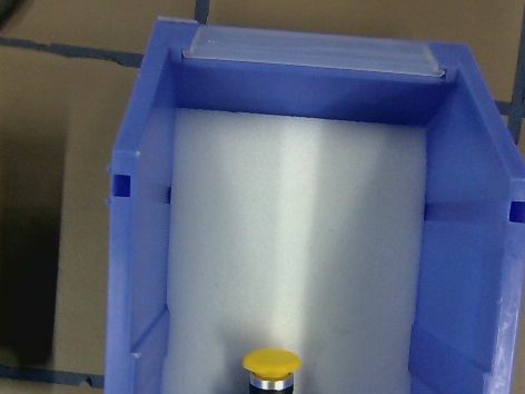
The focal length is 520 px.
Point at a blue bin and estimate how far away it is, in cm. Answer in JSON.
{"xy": [200, 67], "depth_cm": 31.3}
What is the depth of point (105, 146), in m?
0.379
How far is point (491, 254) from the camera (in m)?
0.272
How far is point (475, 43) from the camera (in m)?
0.380
